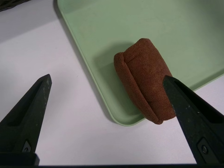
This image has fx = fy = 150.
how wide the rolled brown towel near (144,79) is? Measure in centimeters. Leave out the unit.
7.2
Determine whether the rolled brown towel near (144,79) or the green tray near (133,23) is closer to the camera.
rolled brown towel
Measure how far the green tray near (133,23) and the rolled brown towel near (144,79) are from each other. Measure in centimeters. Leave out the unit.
13.0
